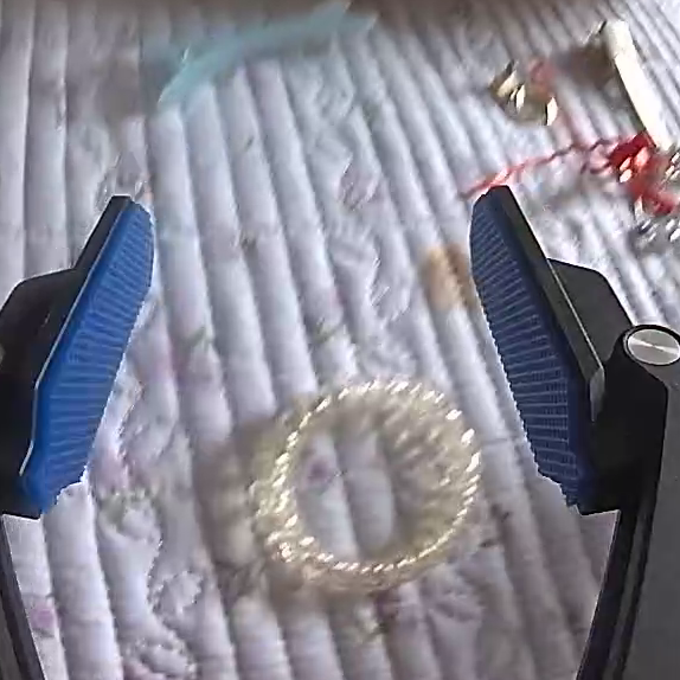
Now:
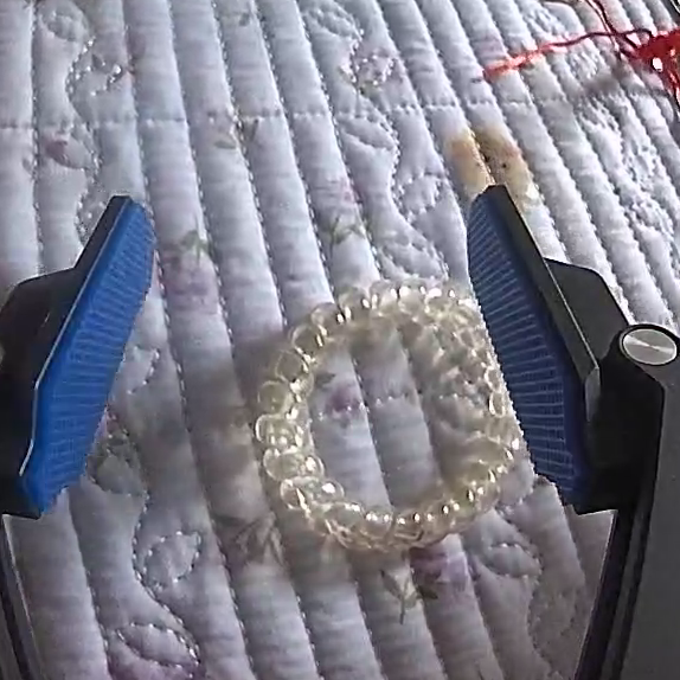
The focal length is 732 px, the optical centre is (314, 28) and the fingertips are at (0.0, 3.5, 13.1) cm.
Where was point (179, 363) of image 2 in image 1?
[188, 437]
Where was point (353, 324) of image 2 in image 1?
[333, 409]
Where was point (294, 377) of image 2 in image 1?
[282, 451]
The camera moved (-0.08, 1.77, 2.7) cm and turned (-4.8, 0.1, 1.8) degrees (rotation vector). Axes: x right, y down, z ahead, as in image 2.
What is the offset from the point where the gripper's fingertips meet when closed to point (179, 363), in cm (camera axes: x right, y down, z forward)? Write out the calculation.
Same point in image 1: (188, 437)
Lens distortion: too large to triangulate
Depth by eye ~ 11.8 cm
Right of the camera ~ -2.4 cm
Down from the camera ~ 5.9 cm
Offset = (right, down, depth) - fingertips = (-2.4, 5.9, 11.8) - (0.0, 3.5, 13.1) = (-2.4, 2.4, -1.3) cm
Is that point where the fingertips would close? no
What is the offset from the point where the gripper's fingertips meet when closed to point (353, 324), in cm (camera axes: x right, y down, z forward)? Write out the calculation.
Same point in image 1: (333, 409)
Lens distortion: large, but it mostly cancels out here
Without the rotation = (333, 409) rotated by (4.8, -0.1, -1.8) degrees = (342, 333)
Shift in x = 342 - 353 = -11 px
Pixels from centre = 342 - 314 = 28 px
Depth = (focal length * move right - pixels from centre * move ahead) / shift = (732 * (-0.08) - 28 * 2.7) / (-11) = (-58.56 - 75.6) / (-11) = -134.16 / (-11) = 12.2 cm
Right of the camera ~ 0.7 cm
Down from the camera ~ 5.2 cm
Offset = (right, down, depth) - fingertips = (0.7, 5.2, 12.2) - (0.0, 3.5, 13.1) = (0.7, 1.7, -0.9) cm
Is that point where the fingertips would close? maybe
